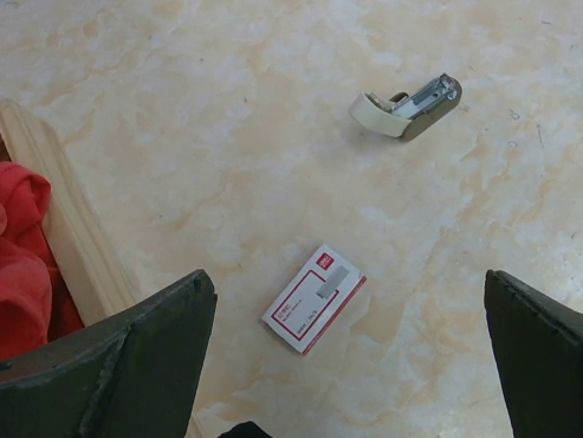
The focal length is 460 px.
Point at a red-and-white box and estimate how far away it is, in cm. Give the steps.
Location: (325, 283)
Endpoints: (282, 337), (346, 259)
Apparent span = √((346 - 282)² + (337 - 259)²) = 101 px
Physical span ≈ 6.8 cm
Distance = focal length × physical span / apparent span = 460 × 6.8 / 101 = 31.0 cm
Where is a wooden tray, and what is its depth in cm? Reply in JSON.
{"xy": [7, 131], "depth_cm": 33.4}
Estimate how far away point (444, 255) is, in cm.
32.9
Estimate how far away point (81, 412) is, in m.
0.077
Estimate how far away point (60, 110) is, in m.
0.398
